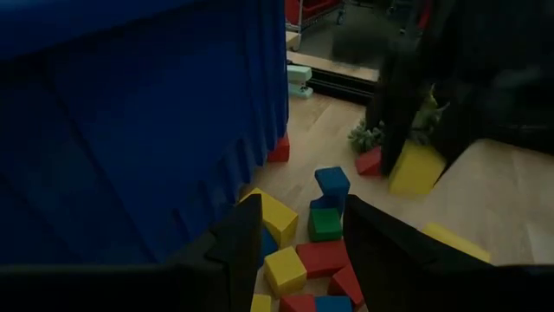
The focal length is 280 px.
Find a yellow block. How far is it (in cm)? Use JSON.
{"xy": [283, 268], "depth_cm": 24.9}
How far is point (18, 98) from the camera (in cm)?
10.4
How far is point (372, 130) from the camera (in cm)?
39.8
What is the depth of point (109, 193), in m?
0.15
